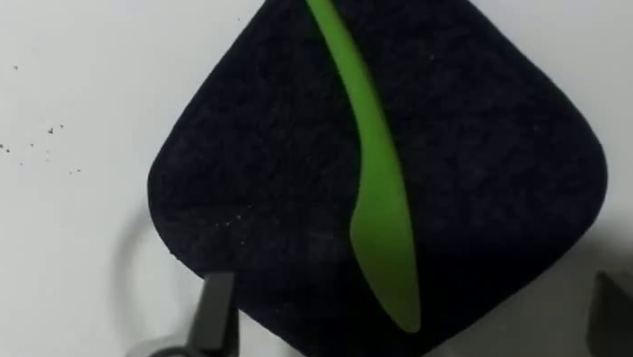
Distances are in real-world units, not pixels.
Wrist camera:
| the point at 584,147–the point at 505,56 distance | 1.9 inches |
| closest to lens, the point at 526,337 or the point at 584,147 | the point at 584,147 |
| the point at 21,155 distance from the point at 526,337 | 9.6 inches |
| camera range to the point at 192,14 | 9.9 inches |
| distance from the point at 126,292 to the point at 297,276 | 3.6 inches |
